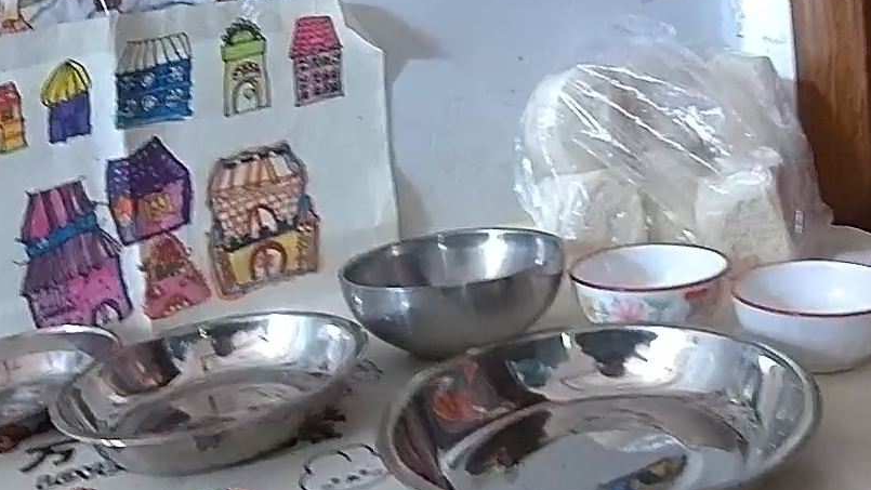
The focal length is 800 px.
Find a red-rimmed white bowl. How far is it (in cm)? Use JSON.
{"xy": [675, 298], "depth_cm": 39.4}
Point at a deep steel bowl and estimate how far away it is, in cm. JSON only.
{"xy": [597, 439], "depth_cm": 31.6}
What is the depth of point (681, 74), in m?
0.499
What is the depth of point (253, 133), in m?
0.526
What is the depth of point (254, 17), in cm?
50.2
